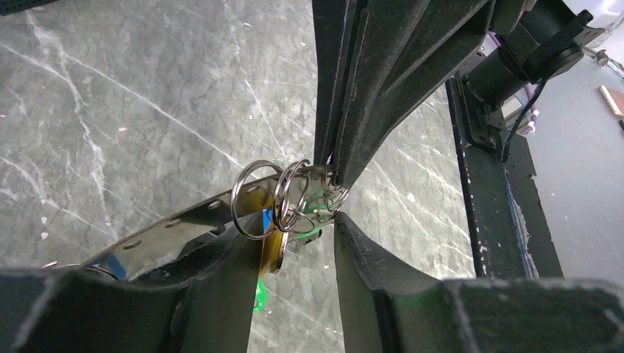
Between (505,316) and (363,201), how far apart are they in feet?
0.908

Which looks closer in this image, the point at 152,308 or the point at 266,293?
the point at 152,308

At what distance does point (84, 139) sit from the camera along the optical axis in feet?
0.785

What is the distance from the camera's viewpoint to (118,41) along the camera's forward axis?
28.8 centimetres

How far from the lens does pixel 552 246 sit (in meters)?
0.372

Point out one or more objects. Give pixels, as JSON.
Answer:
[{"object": "small split rings", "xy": [260, 198]}]

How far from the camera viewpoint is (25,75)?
0.802 ft

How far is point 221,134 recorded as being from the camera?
0.929 ft

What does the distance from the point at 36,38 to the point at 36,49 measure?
0.49 inches

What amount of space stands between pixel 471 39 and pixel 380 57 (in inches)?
2.12

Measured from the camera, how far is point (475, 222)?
348mm

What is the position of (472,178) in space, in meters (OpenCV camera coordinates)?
(0.193, 0.000, 0.379)

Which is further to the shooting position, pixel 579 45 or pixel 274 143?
pixel 579 45

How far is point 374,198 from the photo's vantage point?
313 mm

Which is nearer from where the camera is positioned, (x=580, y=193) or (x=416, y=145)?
(x=416, y=145)

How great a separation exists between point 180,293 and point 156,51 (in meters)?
0.304

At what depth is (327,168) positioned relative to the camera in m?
0.115

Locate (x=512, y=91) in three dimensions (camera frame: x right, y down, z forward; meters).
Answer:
(0.266, -0.115, 0.416)
